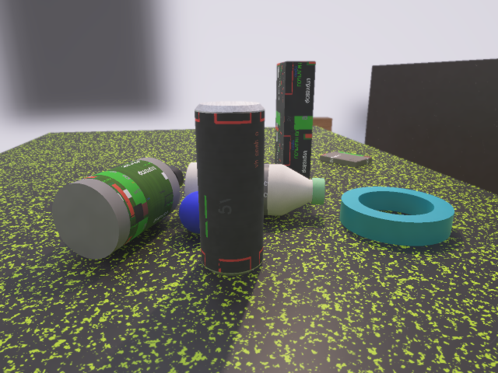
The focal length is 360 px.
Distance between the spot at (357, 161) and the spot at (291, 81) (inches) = 9.1
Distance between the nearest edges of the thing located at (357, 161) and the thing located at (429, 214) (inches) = 7.5
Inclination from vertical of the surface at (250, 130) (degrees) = 0
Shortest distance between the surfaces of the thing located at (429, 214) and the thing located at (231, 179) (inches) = 4.3
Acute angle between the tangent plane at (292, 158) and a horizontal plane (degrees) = 90
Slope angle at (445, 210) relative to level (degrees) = 0
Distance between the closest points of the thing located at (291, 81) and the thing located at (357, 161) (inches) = 4.0
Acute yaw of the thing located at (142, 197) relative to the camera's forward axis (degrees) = 18
